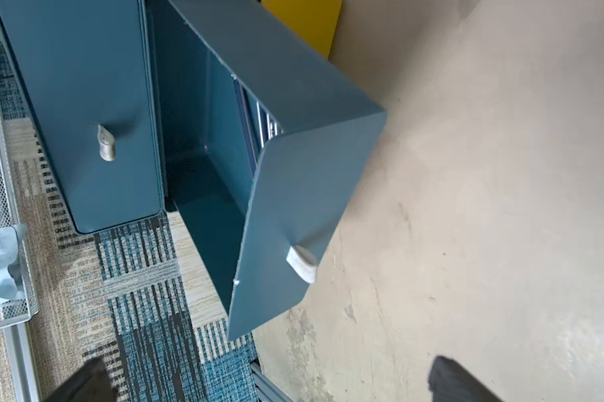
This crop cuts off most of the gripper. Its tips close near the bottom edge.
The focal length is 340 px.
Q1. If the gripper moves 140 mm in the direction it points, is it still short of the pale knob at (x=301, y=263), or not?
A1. no

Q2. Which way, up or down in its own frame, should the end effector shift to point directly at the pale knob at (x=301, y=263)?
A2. down

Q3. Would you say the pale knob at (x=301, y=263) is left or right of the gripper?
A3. right

